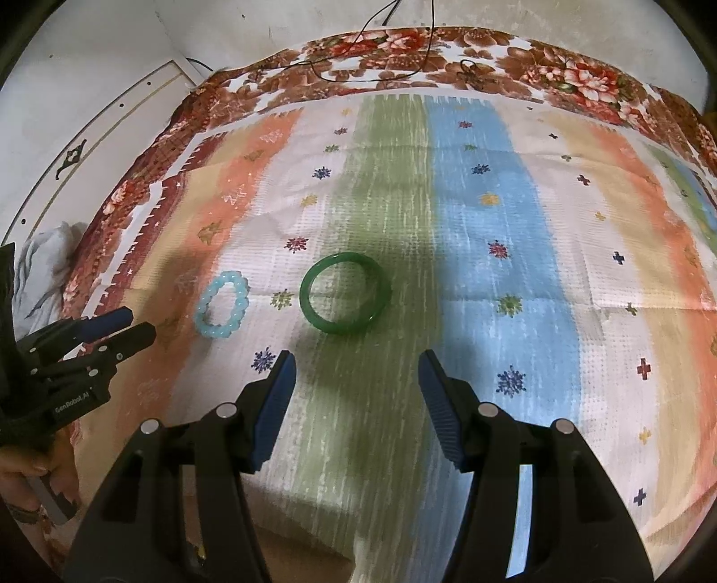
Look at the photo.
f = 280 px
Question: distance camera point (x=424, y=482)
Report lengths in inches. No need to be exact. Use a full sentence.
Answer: The depth of point (x=424, y=482) is 6 in.

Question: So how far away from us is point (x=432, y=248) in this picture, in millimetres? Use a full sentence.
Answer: From where the picture was taken, point (x=432, y=248) is about 232 mm away.

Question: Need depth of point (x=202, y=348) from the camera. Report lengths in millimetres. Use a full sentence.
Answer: The z-distance from the camera to point (x=202, y=348) is 225 mm.

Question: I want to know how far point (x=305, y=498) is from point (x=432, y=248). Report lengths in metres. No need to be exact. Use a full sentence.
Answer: The distance from point (x=305, y=498) to point (x=432, y=248) is 0.22 m.

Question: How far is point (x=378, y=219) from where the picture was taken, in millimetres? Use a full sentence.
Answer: From the viewpoint of this photo, point (x=378, y=219) is 261 mm away.

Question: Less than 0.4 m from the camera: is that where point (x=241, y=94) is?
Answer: nope

